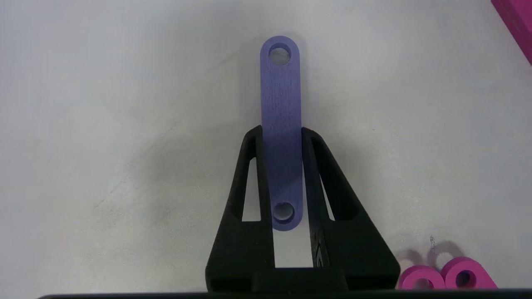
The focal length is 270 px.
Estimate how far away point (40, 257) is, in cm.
12.9
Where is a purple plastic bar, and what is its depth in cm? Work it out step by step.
Location: (279, 76)
Edge pixels: (279, 36), (284, 230)
Apparent size = √((284 - 279)² + (230 - 36)²) = 194 px
True size ≈ 8.9 cm
Distance = focal length · true size / apparent size = 270 · 8.9 / 194 = 12.4 cm
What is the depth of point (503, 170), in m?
0.133
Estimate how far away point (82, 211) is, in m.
0.130
